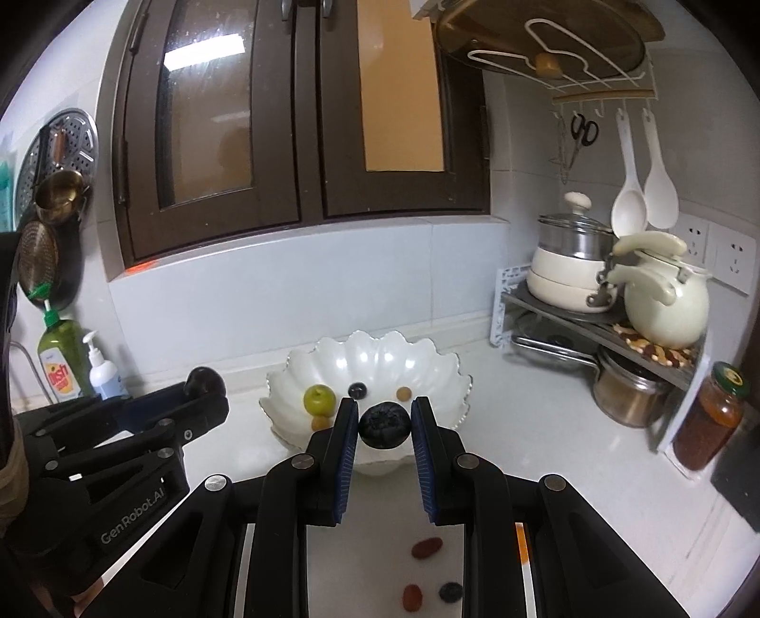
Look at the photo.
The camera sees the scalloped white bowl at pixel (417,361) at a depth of 19 inches.
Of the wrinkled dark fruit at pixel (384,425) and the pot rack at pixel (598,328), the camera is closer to the wrinkled dark fruit.
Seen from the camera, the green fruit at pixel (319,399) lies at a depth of 15 inches.
